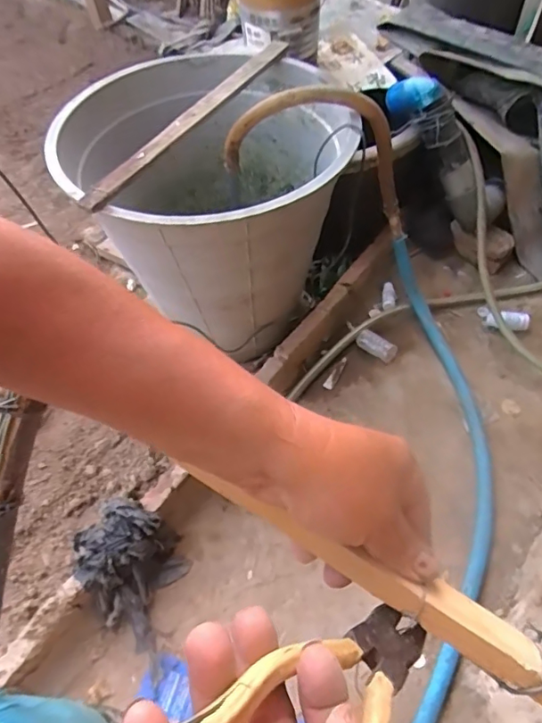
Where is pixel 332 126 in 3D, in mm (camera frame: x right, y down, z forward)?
(182, -691, 1533)

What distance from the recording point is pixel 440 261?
6.609 feet

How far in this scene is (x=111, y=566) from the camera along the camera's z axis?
1231 mm

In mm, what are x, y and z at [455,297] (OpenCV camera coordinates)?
(670, -231, 1888)

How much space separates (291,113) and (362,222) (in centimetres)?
45.5

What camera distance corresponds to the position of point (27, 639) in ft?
3.754

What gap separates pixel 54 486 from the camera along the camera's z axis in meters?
1.704

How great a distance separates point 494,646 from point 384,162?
1569 millimetres

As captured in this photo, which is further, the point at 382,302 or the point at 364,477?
the point at 382,302

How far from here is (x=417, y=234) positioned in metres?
2.054

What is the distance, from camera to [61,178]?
3.994 feet

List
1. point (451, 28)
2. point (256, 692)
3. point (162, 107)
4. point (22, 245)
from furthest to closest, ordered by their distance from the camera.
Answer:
point (451, 28)
point (162, 107)
point (22, 245)
point (256, 692)

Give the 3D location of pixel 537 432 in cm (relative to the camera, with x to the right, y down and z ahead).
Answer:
(79.7, 21.2, 156.0)

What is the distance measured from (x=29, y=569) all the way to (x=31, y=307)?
1.554 m

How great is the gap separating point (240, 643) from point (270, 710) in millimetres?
32

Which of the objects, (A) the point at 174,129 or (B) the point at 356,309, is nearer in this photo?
(A) the point at 174,129

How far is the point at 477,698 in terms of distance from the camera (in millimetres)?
1103

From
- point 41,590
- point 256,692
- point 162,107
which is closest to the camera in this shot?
point 256,692

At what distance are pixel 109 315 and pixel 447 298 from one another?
70.55 inches

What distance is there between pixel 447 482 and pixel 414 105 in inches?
48.64

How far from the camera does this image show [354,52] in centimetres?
221.4

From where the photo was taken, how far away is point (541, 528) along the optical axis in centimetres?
133.9

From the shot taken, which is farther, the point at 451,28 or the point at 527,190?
the point at 451,28
